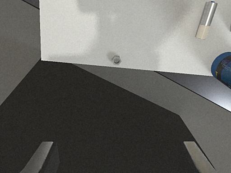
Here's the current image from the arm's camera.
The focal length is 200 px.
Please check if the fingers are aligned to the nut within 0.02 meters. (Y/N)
Y

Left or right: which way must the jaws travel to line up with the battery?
Right

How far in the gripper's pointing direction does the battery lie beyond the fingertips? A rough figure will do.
0.21 meters

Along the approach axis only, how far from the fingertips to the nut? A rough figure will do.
0.21 meters

